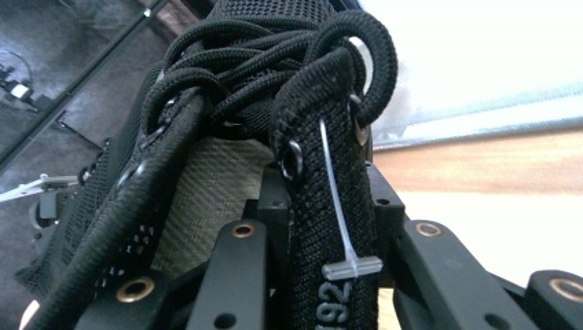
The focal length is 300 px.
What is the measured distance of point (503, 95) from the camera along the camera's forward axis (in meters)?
0.255

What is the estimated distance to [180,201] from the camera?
0.090 m

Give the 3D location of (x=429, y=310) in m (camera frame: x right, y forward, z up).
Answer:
(0.029, 0.062, -0.030)

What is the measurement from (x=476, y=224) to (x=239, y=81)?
0.201 m

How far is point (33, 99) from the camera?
1003 mm

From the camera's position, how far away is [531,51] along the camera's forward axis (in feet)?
0.862

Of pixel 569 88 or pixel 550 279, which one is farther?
pixel 569 88

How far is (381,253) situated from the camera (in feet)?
0.269

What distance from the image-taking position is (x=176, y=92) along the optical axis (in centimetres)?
8.6

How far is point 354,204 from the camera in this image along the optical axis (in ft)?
0.232

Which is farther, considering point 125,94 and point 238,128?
point 125,94

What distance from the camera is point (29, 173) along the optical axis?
3.357ft

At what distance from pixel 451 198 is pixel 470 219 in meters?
0.024

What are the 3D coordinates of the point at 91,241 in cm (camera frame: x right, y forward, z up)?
(-4.1, 6.2, -1.6)

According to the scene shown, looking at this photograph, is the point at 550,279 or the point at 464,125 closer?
the point at 550,279

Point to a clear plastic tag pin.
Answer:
(351,267)

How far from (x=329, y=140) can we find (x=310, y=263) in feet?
0.096

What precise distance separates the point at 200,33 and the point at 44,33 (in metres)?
1.333
